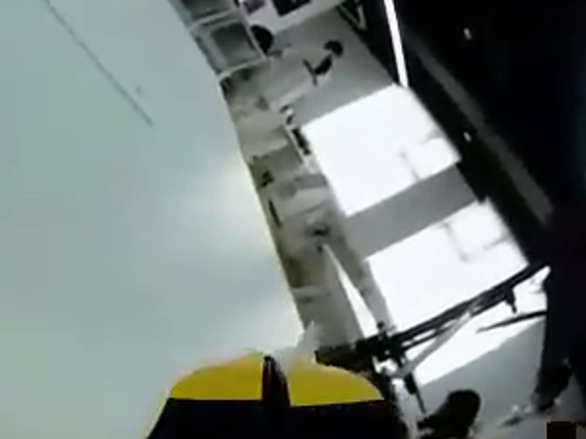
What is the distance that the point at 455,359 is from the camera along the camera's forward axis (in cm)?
416.9

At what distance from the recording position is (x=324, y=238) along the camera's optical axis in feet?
17.019

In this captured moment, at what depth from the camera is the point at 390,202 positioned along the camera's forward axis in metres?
5.238

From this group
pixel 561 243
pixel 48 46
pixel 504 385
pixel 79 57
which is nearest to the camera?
pixel 48 46

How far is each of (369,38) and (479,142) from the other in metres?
2.910

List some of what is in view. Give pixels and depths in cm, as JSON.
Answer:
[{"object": "white table", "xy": [32, 124], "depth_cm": 23.4}]

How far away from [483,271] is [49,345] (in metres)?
5.094

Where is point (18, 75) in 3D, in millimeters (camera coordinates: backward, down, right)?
(-231, -95, -193)

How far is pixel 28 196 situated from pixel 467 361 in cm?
472.7

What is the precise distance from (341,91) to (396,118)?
955mm

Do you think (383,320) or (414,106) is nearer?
(383,320)

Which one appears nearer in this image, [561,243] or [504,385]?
[561,243]

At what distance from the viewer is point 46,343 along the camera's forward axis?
17.9cm

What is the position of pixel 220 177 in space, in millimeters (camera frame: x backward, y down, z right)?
(-677, -69, -120)

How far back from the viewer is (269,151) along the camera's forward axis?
4984mm

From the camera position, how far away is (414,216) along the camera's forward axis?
509.8 centimetres

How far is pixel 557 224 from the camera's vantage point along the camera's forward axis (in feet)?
2.223

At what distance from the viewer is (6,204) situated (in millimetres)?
188
